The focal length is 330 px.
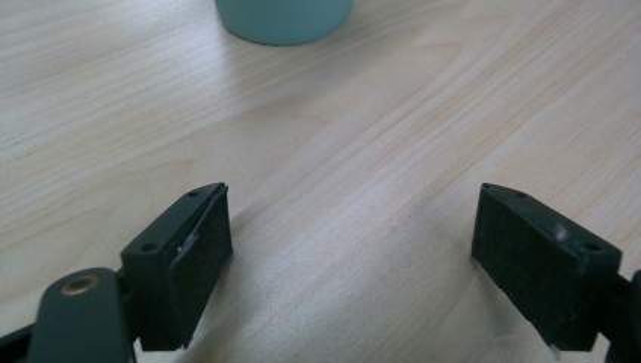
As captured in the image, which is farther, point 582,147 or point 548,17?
point 548,17

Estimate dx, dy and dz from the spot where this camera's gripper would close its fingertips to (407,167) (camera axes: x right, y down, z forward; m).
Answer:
(0.022, -0.013, 0.008)

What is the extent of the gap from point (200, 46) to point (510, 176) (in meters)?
0.142

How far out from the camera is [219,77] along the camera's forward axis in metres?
0.140

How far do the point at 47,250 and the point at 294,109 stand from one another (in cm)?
9.5

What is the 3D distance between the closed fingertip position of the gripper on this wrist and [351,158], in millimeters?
19

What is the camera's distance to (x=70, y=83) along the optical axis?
135mm

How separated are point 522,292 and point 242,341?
0.072 meters

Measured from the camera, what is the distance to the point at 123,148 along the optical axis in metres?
0.120

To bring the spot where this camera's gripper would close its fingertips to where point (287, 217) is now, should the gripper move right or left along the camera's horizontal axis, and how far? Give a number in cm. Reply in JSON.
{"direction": "left", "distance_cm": 2.1}

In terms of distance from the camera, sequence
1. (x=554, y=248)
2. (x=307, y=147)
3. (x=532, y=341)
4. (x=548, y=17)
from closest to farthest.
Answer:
(x=554, y=248)
(x=532, y=341)
(x=307, y=147)
(x=548, y=17)

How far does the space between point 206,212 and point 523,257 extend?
7.3cm

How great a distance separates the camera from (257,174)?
11.7cm

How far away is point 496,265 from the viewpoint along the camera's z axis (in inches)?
3.24

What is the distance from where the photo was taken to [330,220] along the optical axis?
0.110m

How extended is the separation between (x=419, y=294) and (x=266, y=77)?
104 millimetres

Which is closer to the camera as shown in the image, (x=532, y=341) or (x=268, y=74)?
(x=532, y=341)

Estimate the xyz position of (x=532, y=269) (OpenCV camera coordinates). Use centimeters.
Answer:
(4.6, 1.9, 7.0)

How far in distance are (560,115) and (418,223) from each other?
3.31 inches

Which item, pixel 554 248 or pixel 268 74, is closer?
pixel 554 248

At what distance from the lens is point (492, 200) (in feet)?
0.270

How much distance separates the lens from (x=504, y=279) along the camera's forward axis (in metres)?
0.080

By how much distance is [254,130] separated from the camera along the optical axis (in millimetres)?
127

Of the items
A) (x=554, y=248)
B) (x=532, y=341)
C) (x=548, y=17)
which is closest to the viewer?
(x=554, y=248)

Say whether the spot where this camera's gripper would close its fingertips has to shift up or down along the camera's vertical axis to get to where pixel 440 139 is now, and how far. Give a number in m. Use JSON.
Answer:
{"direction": "up", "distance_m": 0.024}

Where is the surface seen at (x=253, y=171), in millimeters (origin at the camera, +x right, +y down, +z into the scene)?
(-24, -4, 118)

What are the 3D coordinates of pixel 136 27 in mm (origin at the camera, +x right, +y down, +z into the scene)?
(-87, -73, 154)
